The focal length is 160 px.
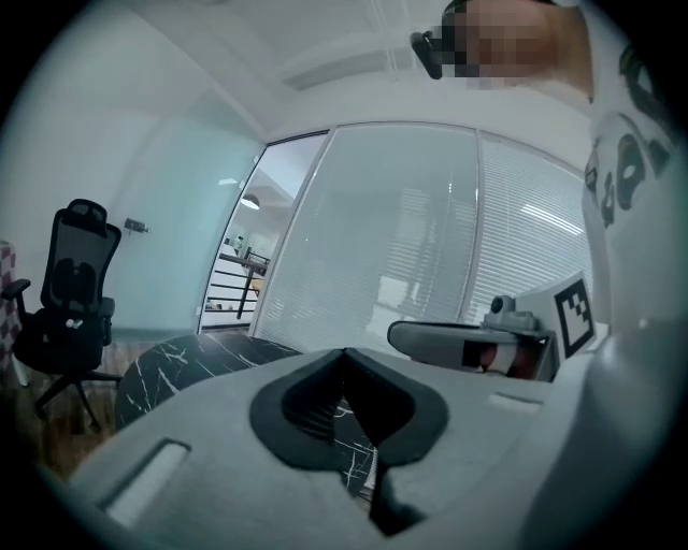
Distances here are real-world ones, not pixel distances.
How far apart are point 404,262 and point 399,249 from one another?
0.075 m

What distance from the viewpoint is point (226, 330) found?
2.033m

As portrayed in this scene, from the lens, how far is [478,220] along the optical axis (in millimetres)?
683

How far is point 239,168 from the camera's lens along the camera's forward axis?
145.1 centimetres

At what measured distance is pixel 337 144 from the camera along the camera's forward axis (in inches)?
45.68

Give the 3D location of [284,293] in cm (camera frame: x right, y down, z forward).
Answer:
(-38.3, 15.2, 102.1)

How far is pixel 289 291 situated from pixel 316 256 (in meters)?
0.288

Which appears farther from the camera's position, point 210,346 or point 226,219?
point 226,219

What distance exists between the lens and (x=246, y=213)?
2.127 meters

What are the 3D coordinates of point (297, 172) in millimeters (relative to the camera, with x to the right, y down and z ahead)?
(-616, -1329, 1954)

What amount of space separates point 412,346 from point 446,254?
77.9 centimetres

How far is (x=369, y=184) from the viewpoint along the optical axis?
0.963 metres

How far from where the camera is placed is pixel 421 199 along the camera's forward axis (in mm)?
820

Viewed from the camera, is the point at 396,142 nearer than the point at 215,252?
Yes

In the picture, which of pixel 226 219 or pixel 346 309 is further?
pixel 226 219

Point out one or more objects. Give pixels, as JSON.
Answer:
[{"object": "table", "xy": [182, 361]}]

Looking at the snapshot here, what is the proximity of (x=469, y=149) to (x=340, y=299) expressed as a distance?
4.169 feet

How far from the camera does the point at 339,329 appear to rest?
2.747ft
